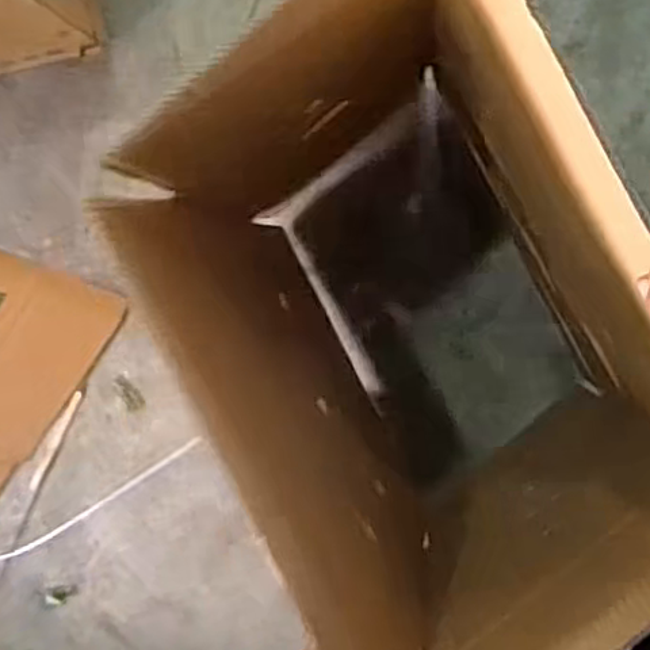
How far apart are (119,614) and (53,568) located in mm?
134

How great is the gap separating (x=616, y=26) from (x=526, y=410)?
620 mm

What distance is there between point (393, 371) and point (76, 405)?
0.51m

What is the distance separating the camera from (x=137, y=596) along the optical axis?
4.723 ft

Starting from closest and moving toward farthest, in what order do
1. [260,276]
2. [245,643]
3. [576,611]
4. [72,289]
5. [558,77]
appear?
[558,77] < [576,611] < [260,276] < [72,289] < [245,643]

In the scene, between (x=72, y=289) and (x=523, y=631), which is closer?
(x=523, y=631)

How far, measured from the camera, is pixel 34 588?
1451mm

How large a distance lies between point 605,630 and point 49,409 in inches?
39.12

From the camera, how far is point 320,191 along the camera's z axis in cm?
131.7

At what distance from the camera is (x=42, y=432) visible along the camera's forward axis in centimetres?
139.5

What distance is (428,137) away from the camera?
1291mm

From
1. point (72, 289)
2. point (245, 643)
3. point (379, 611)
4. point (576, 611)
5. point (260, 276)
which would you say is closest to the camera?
point (576, 611)

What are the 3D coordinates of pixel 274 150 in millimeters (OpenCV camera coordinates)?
(-61, -215, 1036)

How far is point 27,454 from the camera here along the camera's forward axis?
1402 millimetres

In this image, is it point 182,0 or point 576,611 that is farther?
point 182,0

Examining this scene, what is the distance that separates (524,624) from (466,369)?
2.123ft

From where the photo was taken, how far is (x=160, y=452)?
140.3 cm

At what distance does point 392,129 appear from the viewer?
4.226ft

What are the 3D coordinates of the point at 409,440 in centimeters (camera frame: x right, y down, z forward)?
(14.0, 18.8, 136.0)

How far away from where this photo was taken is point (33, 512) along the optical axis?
56.35 inches

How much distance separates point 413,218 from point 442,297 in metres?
0.14

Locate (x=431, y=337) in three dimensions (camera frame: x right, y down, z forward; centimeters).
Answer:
(17.6, 2.1, 135.8)

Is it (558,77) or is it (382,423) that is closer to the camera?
(558,77)
